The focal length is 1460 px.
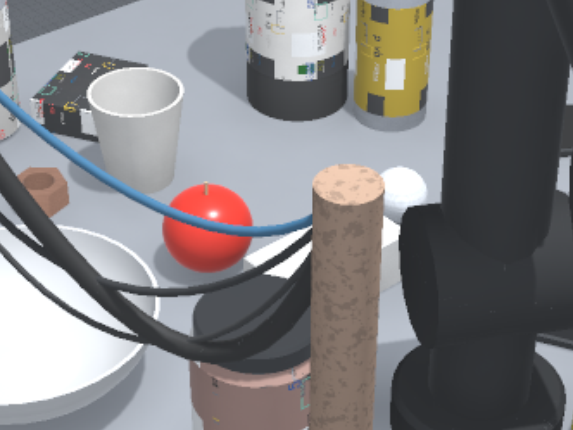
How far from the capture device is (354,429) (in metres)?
0.643

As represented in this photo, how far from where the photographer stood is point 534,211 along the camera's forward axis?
2.686 feet

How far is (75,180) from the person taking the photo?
1.179 metres

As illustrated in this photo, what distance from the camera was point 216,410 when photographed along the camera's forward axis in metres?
0.839

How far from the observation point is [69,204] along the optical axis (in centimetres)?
115.2

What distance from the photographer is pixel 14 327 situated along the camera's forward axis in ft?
3.361

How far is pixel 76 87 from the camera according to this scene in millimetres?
1239

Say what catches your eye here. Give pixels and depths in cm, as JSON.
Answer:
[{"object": "ball", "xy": [402, 192], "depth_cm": 110.4}, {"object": "bowl", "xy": [21, 327], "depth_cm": 102.4}]

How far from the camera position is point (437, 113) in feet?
4.143
